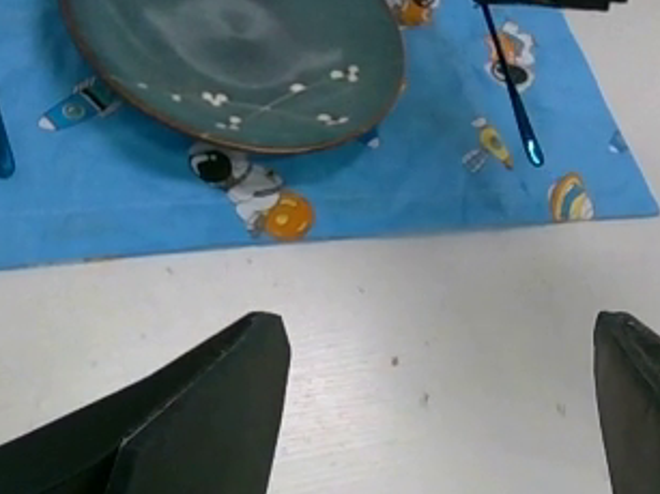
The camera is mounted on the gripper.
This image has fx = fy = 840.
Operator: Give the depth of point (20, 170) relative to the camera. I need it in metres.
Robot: Approximately 0.464m.
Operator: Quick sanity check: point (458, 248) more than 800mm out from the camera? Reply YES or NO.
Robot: NO
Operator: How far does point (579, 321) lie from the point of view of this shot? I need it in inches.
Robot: It's 20.9in away.
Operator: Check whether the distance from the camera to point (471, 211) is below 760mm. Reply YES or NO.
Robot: YES
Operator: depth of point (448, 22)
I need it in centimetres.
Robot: About 64.0cm.
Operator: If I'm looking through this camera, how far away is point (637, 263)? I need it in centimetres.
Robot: Close to 57.5cm.
